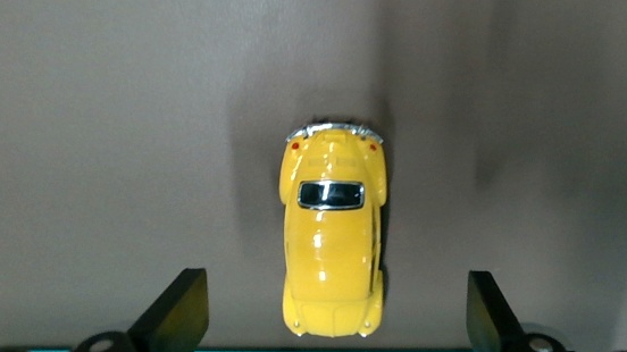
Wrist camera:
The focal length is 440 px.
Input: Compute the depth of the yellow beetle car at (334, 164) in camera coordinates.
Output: 17.7 cm.
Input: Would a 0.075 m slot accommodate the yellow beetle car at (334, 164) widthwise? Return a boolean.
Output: True
